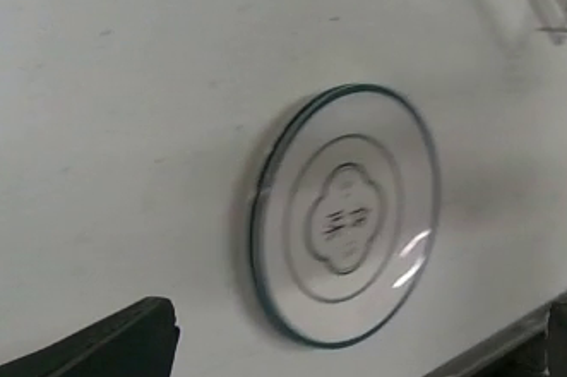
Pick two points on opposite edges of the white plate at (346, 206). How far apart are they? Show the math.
Physical size: about 18.5 cm
Opposite edges: (312, 345), (376, 86)
Size in the image = sqrt((376 - 312)^2 + (345 - 86)^2) = 267 px
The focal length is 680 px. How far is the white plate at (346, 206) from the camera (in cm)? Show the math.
Distance from the camera = focal length * physical size / size in the image = 680 * 18.5 / 267 = 47.1 cm
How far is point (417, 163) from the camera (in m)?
0.531
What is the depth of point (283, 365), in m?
0.463
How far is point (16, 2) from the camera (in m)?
0.288
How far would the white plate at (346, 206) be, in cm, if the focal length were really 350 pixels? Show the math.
Distance from the camera = focal length * physical size / size in the image = 350 * 18.5 / 267 = 24.3 cm
